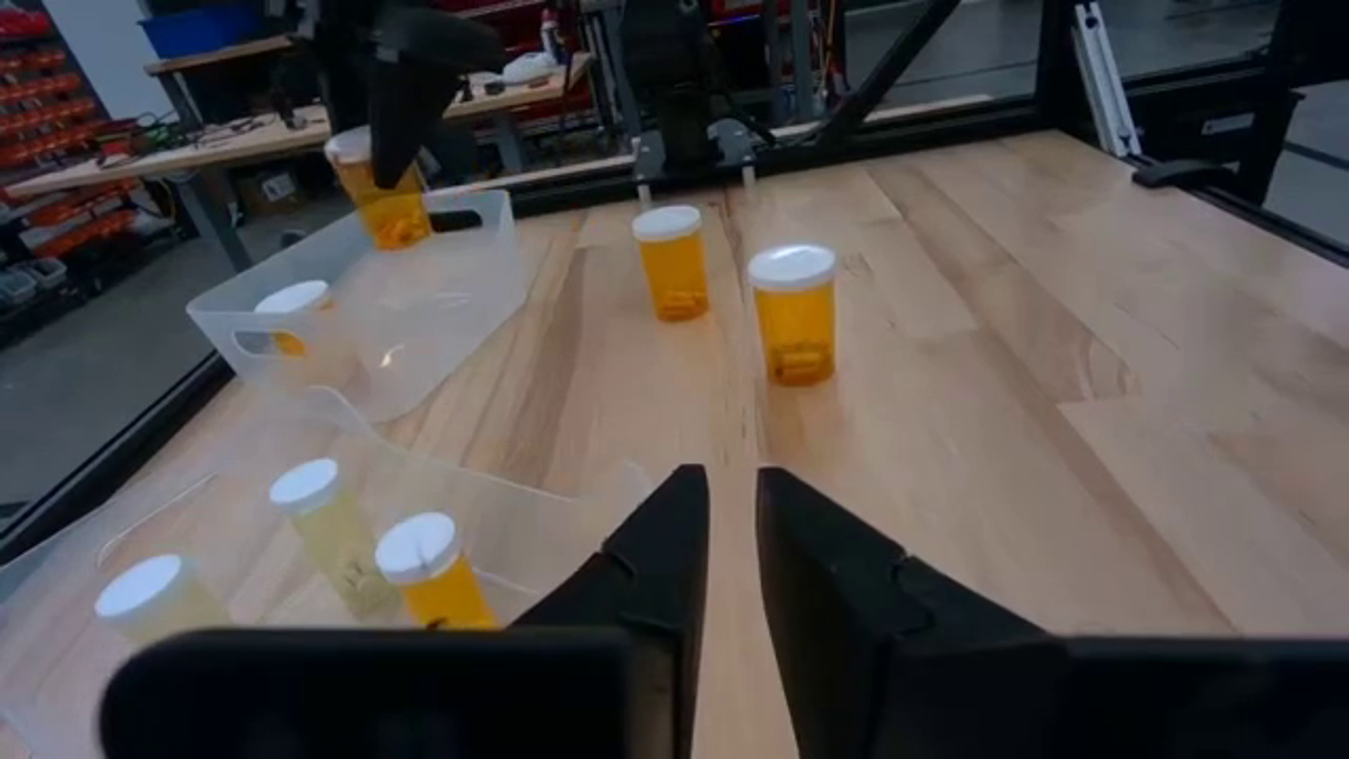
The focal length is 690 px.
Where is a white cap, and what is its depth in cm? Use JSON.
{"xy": [793, 266], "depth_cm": 35.3}
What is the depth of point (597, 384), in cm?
41.3
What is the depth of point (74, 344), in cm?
325.8
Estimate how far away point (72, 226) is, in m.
3.616
